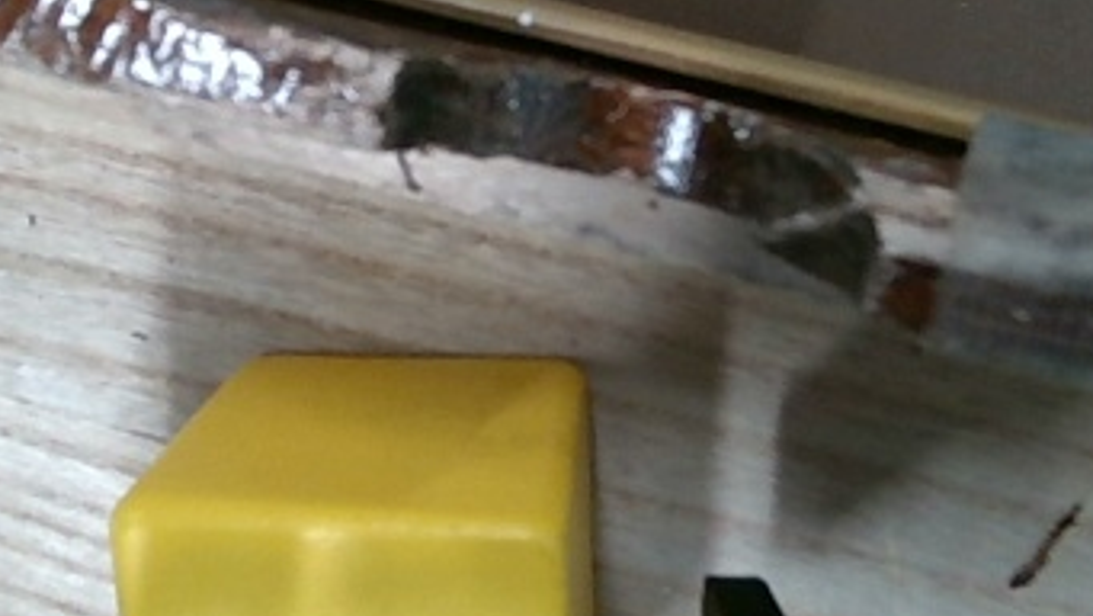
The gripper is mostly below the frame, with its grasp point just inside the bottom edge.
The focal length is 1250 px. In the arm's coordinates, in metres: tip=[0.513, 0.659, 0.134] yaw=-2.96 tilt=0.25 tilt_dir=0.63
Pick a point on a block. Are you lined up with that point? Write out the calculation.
Block: at (354, 553)
Where the gripper would land: (349, 607)
Error right in the image ≈ 0.008 m
Error up in the image ≈ 0.024 m
Image right, in the arm's axes = (cos(yaw), sin(yaw)) = (cos(-2.96), sin(-2.96)) = (-0.984, -0.181)
Image up, in the arm's axes = (-sin(yaw), cos(yaw)) = (0.181, -0.984)
Move = error right * image right + error up * image up = 0.008 * (-0.984, -0.181) + 0.024 * (0.181, -0.984) = (-0.004, -0.025) m
Target = tip + move = (0.513, 0.659) + (-0.004, -0.025) = (0.509, 0.634) m
Length of the move = sqrt((-0.004)^2 + (-0.025)^2) = 0.025 m
Lined up (within 0.02 m)? 0.025 >= 0.02, so no
